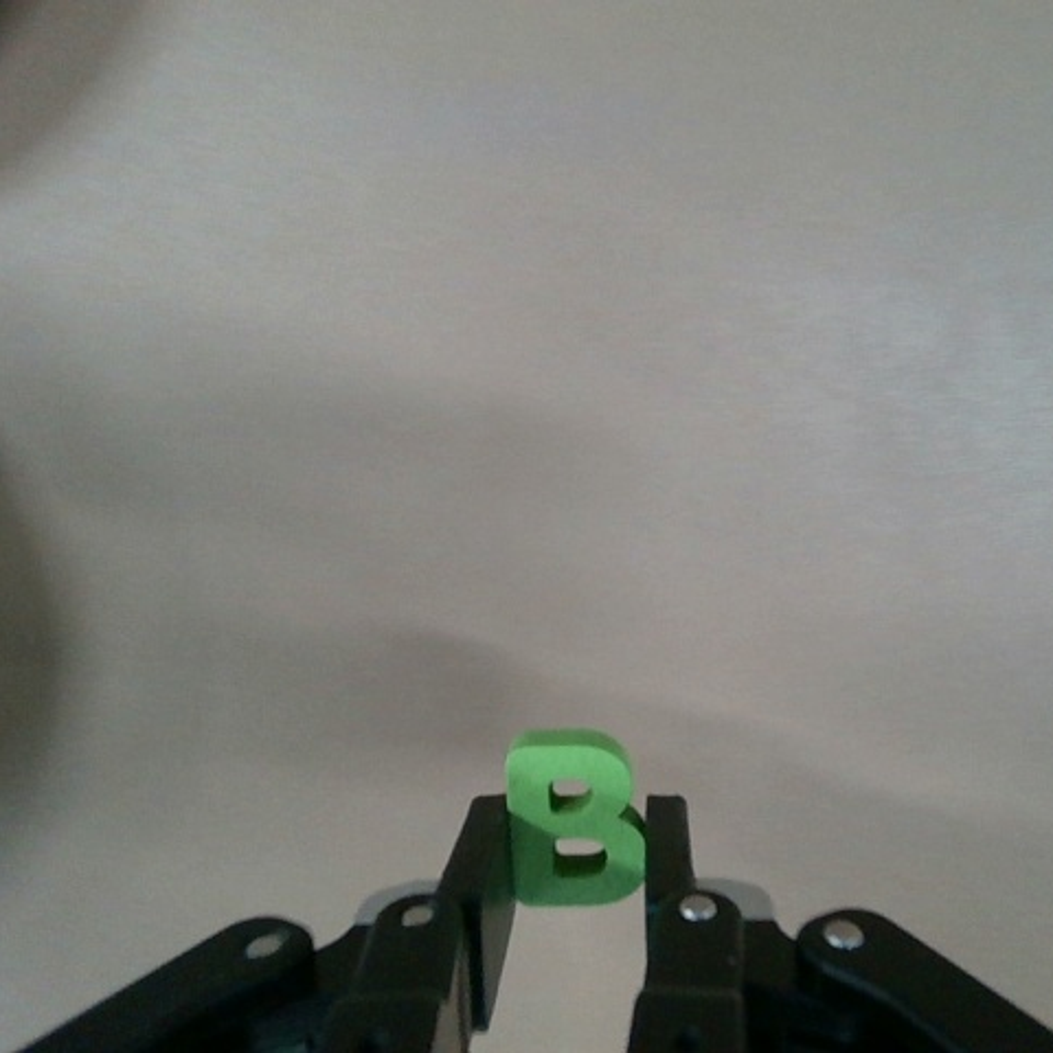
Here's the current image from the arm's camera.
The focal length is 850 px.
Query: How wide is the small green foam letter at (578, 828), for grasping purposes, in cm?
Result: 2.3 centimetres
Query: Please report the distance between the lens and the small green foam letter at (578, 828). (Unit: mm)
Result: 147 millimetres
